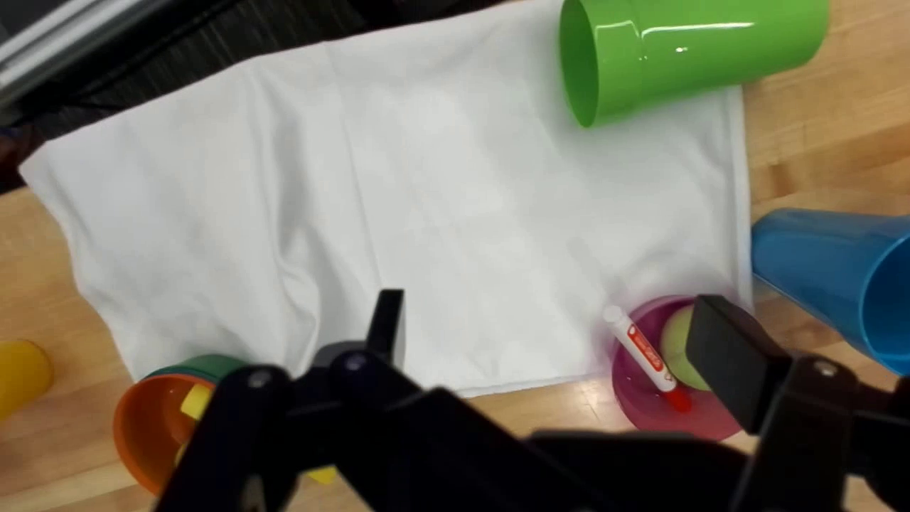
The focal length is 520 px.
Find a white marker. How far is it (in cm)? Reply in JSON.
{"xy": [643, 352], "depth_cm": 39.1}
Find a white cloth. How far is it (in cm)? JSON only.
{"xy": [455, 177], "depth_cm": 42.3}
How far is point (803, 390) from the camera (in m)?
0.104
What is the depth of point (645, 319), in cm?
42.2
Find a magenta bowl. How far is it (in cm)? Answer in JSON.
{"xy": [639, 402], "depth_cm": 43.1}
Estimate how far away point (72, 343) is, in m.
0.475
